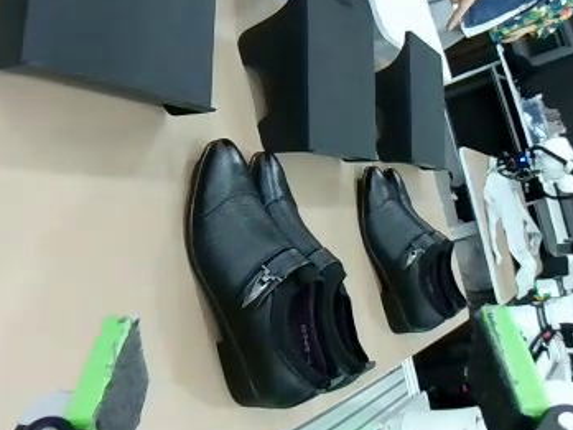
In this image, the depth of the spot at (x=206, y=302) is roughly 1.9 ft.
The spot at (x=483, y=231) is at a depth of 7.1 ft.
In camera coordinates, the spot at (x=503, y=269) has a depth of 7.4 ft.
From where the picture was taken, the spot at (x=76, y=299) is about 1.4 ft away.
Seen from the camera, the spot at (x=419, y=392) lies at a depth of 4.2 ft.
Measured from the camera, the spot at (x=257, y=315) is 1.7 ft away.
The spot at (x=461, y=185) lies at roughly 7.4 ft from the camera.
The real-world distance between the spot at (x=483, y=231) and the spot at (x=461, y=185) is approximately 0.7 ft.
